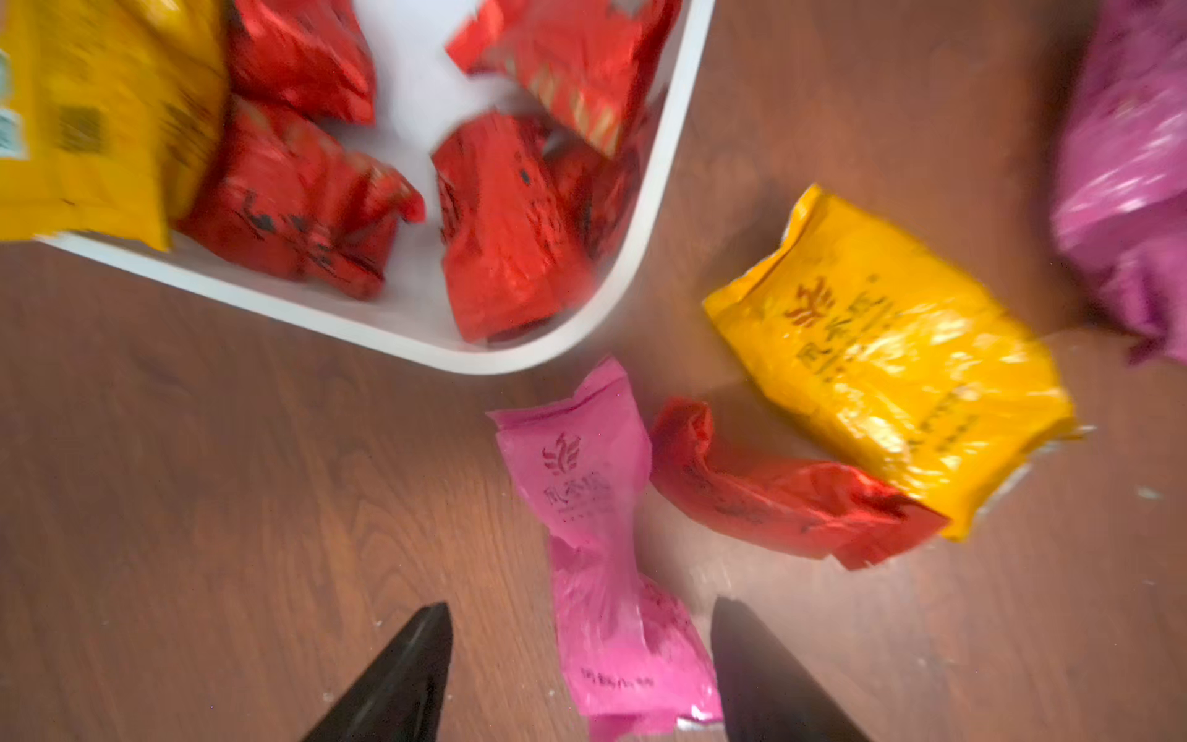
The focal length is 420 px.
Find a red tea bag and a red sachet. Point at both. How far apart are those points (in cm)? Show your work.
Red tea bag: at (298, 55), depth: about 15.3 cm
Red sachet: at (517, 264), depth: about 14.2 cm
Gap across the image: about 11.2 cm
Depth gap = 15.3 - 14.2 = 1.1 cm
Total distance = sqrt(gap across the image^2 + depth gap^2) = sqrt(11.2^2 + 1.1^2) = 11.3 cm
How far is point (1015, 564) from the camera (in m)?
0.16
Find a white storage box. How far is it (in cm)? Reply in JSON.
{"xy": [430, 96], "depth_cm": 18.8}
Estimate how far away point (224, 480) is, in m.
0.21
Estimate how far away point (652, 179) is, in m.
0.12
